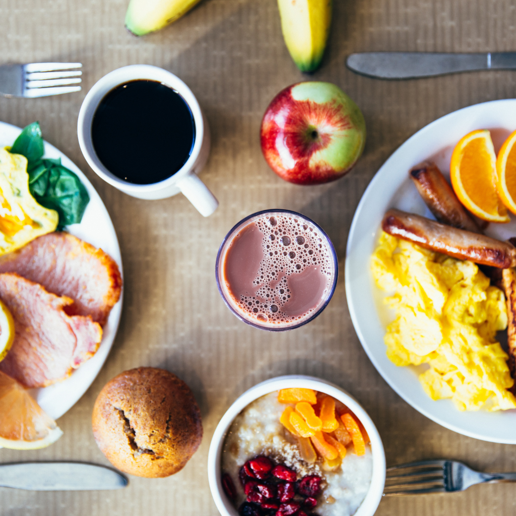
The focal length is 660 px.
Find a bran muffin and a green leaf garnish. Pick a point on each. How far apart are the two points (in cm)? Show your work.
Bran muffin: at (147, 422), depth: about 46.4 cm
Green leaf garnish: at (51, 178), depth: about 50.0 cm
Gap in the image plane: about 19.2 cm
Depth gap = 50.0 - 46.4 = 3.6 cm
Total distance = sqrt(gap in the image plane^2 + depth gap^2) = sqrt(19.2^2 + 3.6^2) = 19.5 cm
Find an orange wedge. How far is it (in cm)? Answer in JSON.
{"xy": [477, 177], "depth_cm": 48.8}
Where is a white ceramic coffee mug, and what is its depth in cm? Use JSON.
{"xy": [184, 173], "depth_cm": 45.5}
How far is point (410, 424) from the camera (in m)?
0.519
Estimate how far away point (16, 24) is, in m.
0.522
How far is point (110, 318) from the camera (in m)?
0.500
